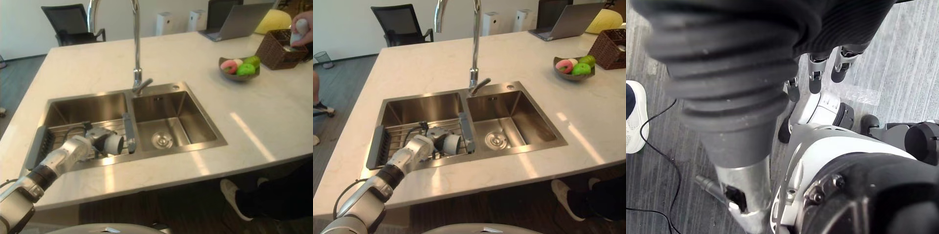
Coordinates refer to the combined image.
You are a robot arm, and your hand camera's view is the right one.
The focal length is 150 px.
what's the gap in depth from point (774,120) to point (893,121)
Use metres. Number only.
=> 0.616
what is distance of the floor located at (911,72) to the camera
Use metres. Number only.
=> 0.668
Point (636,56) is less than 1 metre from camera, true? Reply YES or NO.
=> YES
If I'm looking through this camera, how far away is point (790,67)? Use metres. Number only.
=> 0.063
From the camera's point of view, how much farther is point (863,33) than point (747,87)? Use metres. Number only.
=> 0.039
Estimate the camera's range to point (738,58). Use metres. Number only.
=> 0.050
